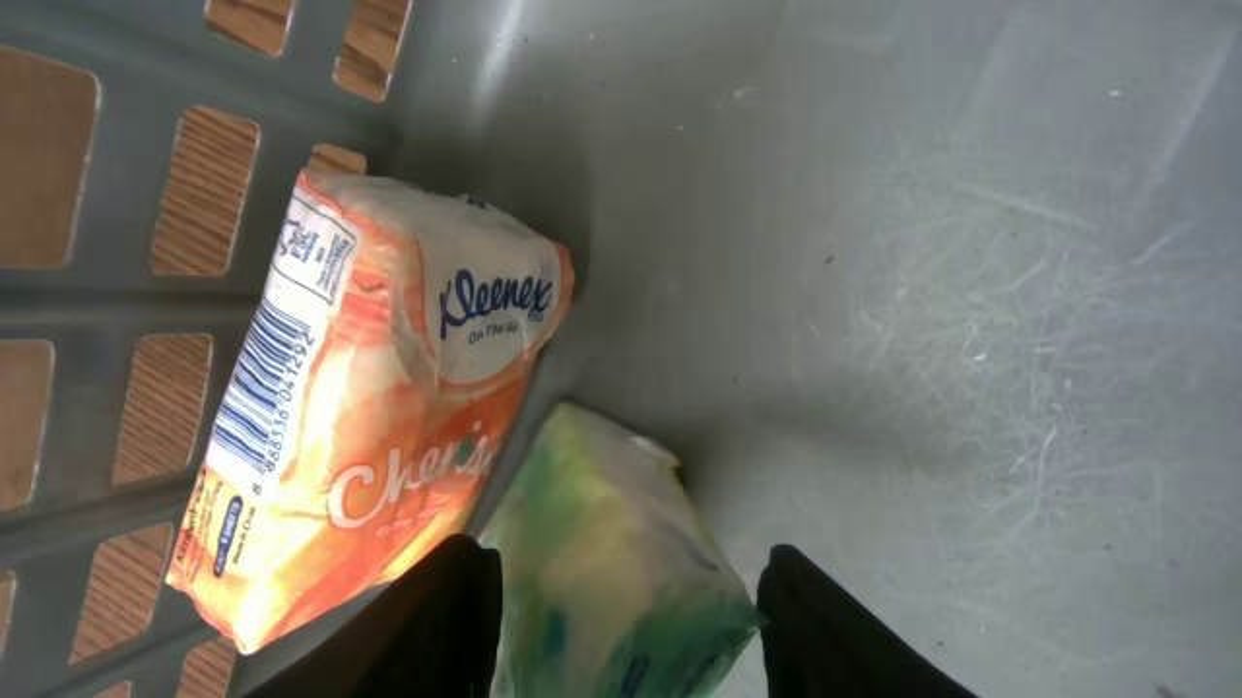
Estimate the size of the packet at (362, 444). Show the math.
Actual size ≈ 7.6 cm
Edges: (302, 623), (447, 199)
Size in the image = √((447 - 302)² + (623 - 199)²) = 448 px
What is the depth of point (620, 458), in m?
0.12
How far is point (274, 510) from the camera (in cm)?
9.5
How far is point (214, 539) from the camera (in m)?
0.10
